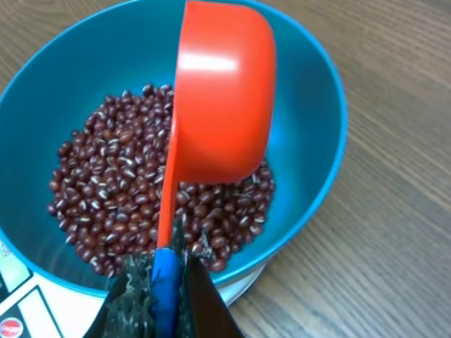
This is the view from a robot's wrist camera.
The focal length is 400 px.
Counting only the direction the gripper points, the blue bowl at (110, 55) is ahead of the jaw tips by 17.0 cm.
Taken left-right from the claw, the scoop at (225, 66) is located 1.4 cm to the right.
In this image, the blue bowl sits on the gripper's left.
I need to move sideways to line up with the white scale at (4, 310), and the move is 9.8 cm to the left.
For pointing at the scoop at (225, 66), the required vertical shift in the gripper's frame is up.
